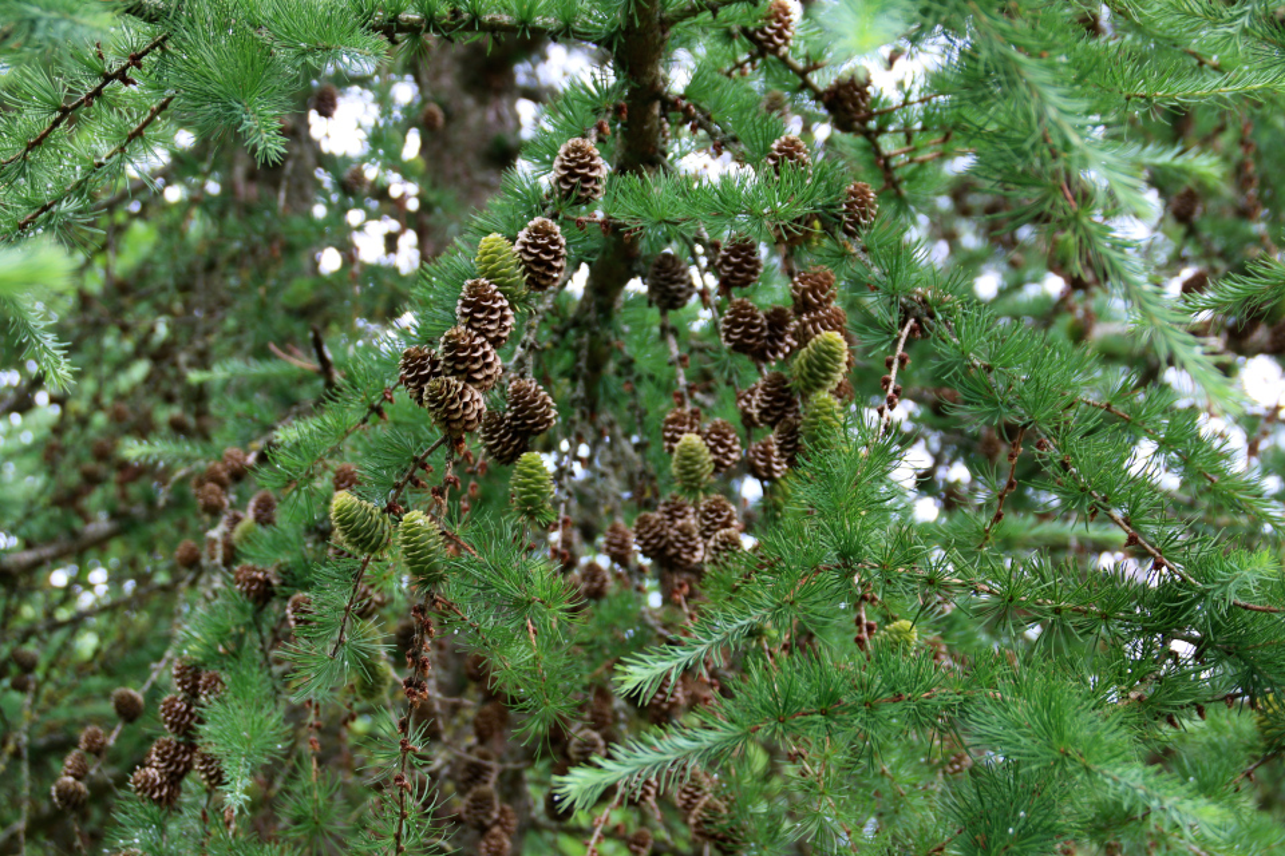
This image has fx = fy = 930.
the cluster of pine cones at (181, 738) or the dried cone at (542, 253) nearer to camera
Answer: The dried cone
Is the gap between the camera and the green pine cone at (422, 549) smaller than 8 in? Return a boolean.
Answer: False
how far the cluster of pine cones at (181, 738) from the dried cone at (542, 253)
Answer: Approximately 12.3 in
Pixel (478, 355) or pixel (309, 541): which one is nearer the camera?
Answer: Pixel (478, 355)
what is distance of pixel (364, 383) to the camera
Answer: Approximately 18.0 in
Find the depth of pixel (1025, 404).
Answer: Approximately 15.8 in
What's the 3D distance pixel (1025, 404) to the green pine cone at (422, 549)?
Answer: Approximately 10.3 in
